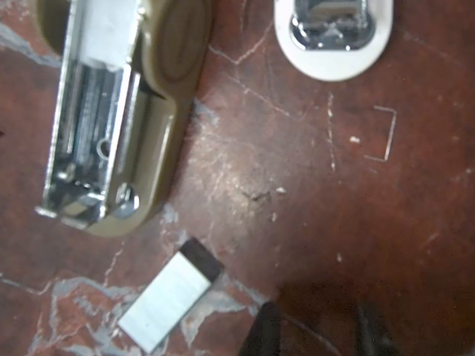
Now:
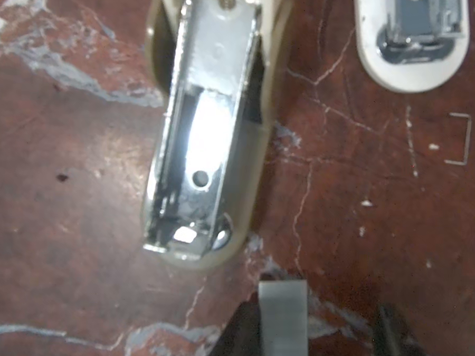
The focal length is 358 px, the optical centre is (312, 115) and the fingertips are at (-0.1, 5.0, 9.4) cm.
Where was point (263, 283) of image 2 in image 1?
[177, 254]
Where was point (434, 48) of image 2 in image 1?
[351, 34]
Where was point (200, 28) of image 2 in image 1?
out of view
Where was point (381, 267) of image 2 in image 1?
[290, 254]
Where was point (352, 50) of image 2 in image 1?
[273, 31]
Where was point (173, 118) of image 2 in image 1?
[72, 86]
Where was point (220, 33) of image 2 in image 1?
[111, 5]
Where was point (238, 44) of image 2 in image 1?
[127, 18]
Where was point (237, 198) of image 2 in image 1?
[145, 170]
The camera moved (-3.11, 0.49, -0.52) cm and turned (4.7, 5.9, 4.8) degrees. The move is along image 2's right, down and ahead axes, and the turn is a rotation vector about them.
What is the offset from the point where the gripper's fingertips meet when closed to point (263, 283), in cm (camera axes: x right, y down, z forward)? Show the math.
In image 1: (177, 254)
Lens distortion: small
Corrected for the turn = (177, 254) rotated by (-4.7, -5.9, -4.8) degrees = (141, 310)
Shift in x = 141 - 263 = -122 px
Pixels from centre = 141 - 312 = -171 px
Depth = (focal length * move right - pixels from centre * move ahead) / shift = (358 * (-3.11) - (-171) * (-0.52)) / (-122) = (-1113.38 - 88.92) / (-122) = -1202.3 / (-122) = 9.9 cm
Right of the camera ≈ -1.4 cm
Down from the camera ≈ 4.3 cm
From the fingertips = (right, down, depth) - fingertips = (-1.4, 4.3, 9.9) - (-0.1, 5.0, 9.4) = (-1.3, -0.7, 0.5) cm
If I closed now, would that point be between the fingertips? maybe
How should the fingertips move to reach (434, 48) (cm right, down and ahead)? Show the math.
In image 1: (351, 34)
Lens distortion: small
Corrected for the turn = (351, 34) rotated by (-4.7, -5.9, -4.8) degrees = (308, 63)
Shift in x = 308 - 434 = -126 px
Pixels from centre = 308 - 312 = -4 px
Depth = (focal length * move right - pixels from centre * move ahead) / shift = (358 * (-3.11) - (-4) * (-0.52)) / (-126) = (-1113.38 - 2.08) / (-126) = -1115.46 / (-126) = 8.9 cm
Right of the camera ≈ 3.0 cm
Down from the camera ≈ -1.5 cm
From the fingertips = (right, down, depth) - fingertips = (3.0, -1.5, 8.9) - (-0.1, 5.0, 9.4) = (3.1, -6.5, -0.5) cm
If I closed now, would that point be between the fingertips? no
